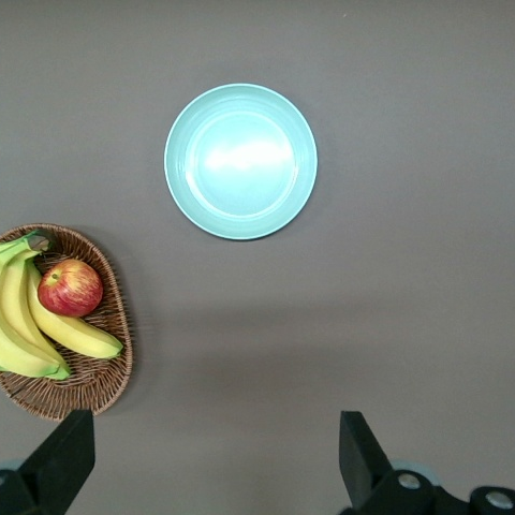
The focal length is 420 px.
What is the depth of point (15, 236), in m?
0.554
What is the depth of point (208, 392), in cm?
59.6
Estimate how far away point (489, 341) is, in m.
0.570
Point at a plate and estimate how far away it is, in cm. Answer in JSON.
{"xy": [239, 147], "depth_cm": 55.2}
